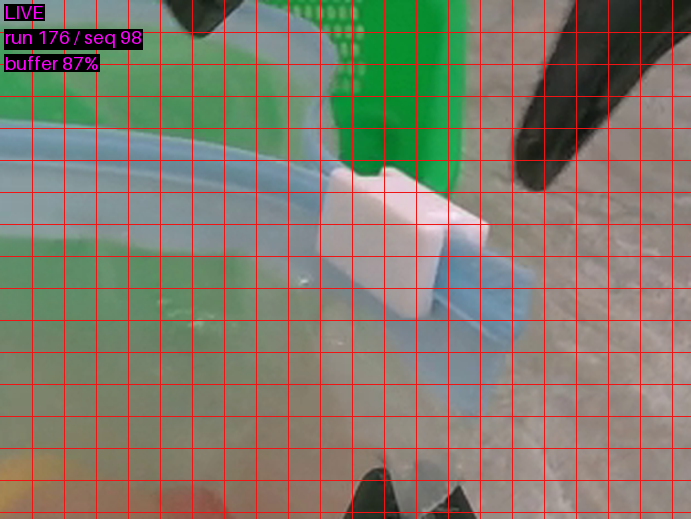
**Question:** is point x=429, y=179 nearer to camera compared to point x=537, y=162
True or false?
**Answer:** false

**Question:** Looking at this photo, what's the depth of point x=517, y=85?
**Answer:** approx. 59.2 centimeters

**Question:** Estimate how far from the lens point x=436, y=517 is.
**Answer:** approx. 7.9 centimeters

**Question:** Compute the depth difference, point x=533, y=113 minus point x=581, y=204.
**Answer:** approx. -39.8 centimeters

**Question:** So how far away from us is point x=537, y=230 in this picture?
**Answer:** approx. 48.6 centimeters

